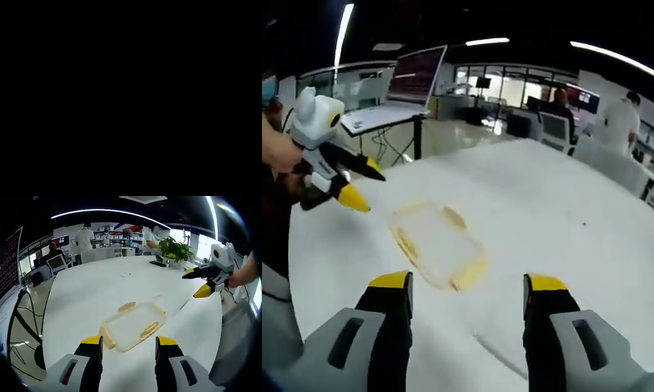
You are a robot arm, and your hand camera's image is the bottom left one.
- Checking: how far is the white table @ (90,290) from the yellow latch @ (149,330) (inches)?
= 12.4
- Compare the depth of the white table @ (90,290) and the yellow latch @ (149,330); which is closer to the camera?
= yellow latch
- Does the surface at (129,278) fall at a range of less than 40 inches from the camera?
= yep
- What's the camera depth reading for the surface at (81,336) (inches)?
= 7.4
